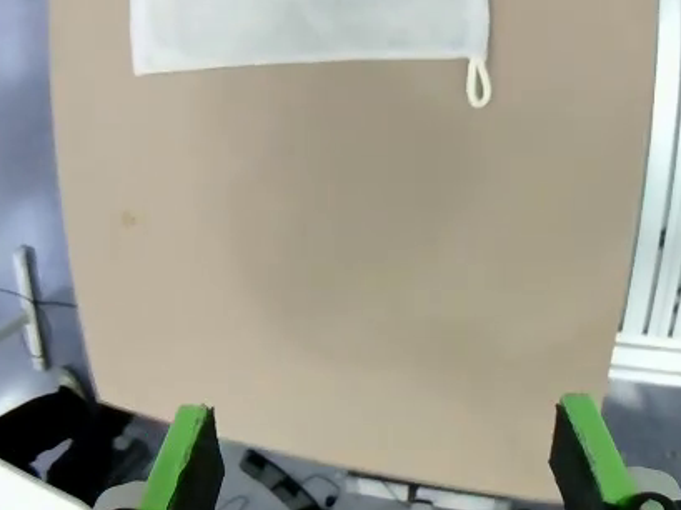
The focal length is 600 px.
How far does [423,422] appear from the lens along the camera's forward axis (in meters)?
0.585

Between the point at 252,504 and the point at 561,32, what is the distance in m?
2.017

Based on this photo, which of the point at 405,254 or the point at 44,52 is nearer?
the point at 405,254

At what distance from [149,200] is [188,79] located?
137mm

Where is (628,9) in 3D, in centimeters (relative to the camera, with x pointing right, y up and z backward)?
(21.8, 18.9, -39.9)

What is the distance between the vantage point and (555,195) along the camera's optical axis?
46.9 centimetres

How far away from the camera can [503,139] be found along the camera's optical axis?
1.534 feet

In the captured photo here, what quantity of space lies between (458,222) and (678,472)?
1478 millimetres

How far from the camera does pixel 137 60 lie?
21.92 inches

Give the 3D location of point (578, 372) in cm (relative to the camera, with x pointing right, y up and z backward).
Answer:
(21.5, -10.7, -51.2)

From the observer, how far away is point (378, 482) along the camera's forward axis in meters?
1.789

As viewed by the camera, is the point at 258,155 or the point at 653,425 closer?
the point at 258,155

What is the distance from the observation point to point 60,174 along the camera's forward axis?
0.641 metres

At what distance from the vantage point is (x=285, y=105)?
0.521 meters

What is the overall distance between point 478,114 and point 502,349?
0.694 ft

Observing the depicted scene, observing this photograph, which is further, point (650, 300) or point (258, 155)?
point (650, 300)

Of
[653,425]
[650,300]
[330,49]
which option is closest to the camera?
[330,49]

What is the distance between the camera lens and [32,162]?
1854mm

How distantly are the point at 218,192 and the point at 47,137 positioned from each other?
4.972 feet

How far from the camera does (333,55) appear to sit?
49.1cm

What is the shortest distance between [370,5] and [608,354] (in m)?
0.364

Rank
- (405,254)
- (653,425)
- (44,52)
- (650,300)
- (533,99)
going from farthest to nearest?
(44,52), (653,425), (650,300), (405,254), (533,99)

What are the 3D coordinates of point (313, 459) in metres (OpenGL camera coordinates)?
(-0.032, -0.228, -0.652)
